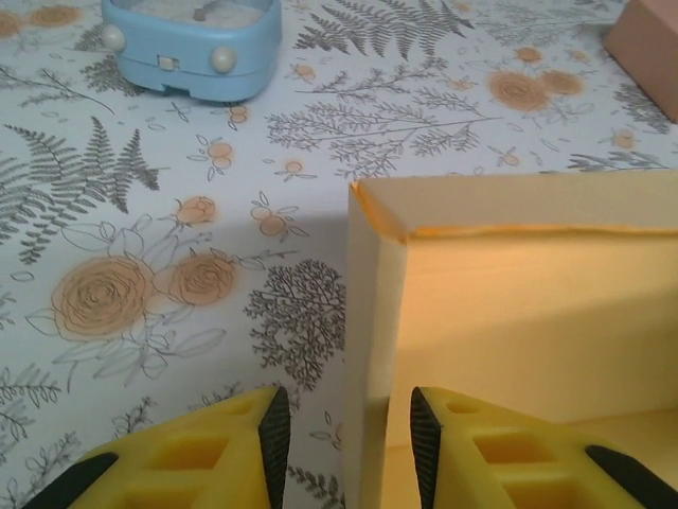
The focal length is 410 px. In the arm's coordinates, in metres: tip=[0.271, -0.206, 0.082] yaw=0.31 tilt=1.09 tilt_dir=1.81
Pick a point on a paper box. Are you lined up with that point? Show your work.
Paper box: pixel (521, 294)
Where the gripper would land, going straight down: (350, 406)
Gap right in the image ≈ 0.056 m
Gap up in the image ≈ 0.040 m
Image right, in the arm's axes = (cos(yaw), sin(yaw)) = (cos(0.31), sin(0.31)) = (0.952, 0.305)
Image up, in the arm's axes = (-sin(yaw), cos(yaw)) = (-0.305, 0.952)
Move = gap right * image right + gap up * image up = 0.056 * (0.952, 0.305) + 0.040 * (-0.305, 0.952) = (0.041, 0.055) m
Target = tip + move = (0.271, -0.206) + (0.041, 0.055) = (0.312, -0.151) m
Distance to move = sqrt(0.041^2 + 0.055^2) = 0.069 m
Lined up (within 0.02 m)? 0.069 >= 0.02, so no
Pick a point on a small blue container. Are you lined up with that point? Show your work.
Small blue container: pixel (217, 64)
Where the gripper would land, going straight down: (350, 406)
Gap right in the image ≈ -0.065 m
Gap up in the image ≈ 0.181 m
Image right, in the arm's axes = (cos(yaw), sin(yaw)) = (cos(0.31), sin(0.31)) = (0.952, 0.305)
Image up, in the arm's axes = (-sin(yaw), cos(yaw)) = (-0.305, 0.952)
Move = gap right * image right + gap up * image up = -0.065 * (0.952, 0.305) + 0.181 * (-0.305, 0.952) = (-0.117, 0.152) m
Target = tip + move = (0.271, -0.206) + (-0.117, 0.152) = (0.154, -0.054) m
Distance to move = sqrt((-0.117)^2 + 0.152^2) = 0.192 m
Lined up (within 0.02 m)? 0.192 >= 0.02, so no
